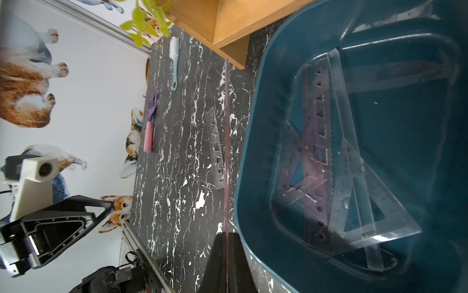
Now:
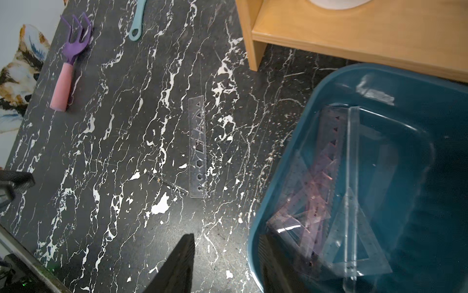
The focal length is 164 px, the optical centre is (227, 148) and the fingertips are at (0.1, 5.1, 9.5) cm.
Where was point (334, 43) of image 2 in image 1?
[263, 14]
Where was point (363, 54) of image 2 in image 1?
[287, 7]
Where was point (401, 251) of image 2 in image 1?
[436, 200]
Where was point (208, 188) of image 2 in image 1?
[226, 179]
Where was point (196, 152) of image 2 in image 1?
[215, 152]
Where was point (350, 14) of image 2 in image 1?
out of view
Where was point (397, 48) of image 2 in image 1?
out of view
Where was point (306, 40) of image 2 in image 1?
[244, 26]
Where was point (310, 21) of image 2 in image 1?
[246, 9]
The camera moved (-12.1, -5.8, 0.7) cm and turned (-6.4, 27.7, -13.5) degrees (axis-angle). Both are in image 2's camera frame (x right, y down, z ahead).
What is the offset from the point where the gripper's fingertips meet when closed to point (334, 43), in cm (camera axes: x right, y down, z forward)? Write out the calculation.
Same point in image 1: (263, 14)
Lens distortion: small
With the camera's turn undone = (263, 14) rotated by (6.4, -27.7, 13.5) degrees = (218, -10)
Parallax in x = 218 − 334 = -116 px
Pixels from centre = 218 − 227 = -9 px
Depth = (focal length × move right − pixels from centre × move ahead) ÷ parallax = (164 × (-12.1) − (-9) × 0.7) ÷ (-116) = (-1984.4 − (-6.3)) ÷ (-116) = -1978.1 ÷ (-116) = 17.1 cm
Right of the camera ≈ 11.3 cm
Down from the camera ≈ -10.2 cm
From the fingertips = (right, down, depth) − fingertips = (11.3, -10.2, 17.1) − (0.1, 5.1, 9.5) = (11.2, -15.3, 7.6) cm
Between the fingers? no
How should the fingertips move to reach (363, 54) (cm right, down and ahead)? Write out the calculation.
Same point in image 1: (287, 7)
Lens distortion: small
With the camera's turn undone = (287, 7) rotated by (6.4, -27.7, 13.5) degrees = (240, -2)
Parallax in x = 240 − 363 = -123 px
Pixels from centre = 240 − 227 = 13 px
Depth = (focal length × move right − pixels from centre × move ahead) ÷ parallax = (164 × (-12.1) − 13 × 0.7) ÷ (-123) = (-1984.4 − 9.1) ÷ (-123) = -1993.5 ÷ (-123) = 16.2 cm
Right of the camera ≈ 13.6 cm
Down from the camera ≈ -8.7 cm
From the fingertips = (right, down, depth) − fingertips = (13.6, -8.7, 16.2) − (0.1, 5.1, 9.5) = (13.5, -13.8, 6.7) cm
Between the fingers? no
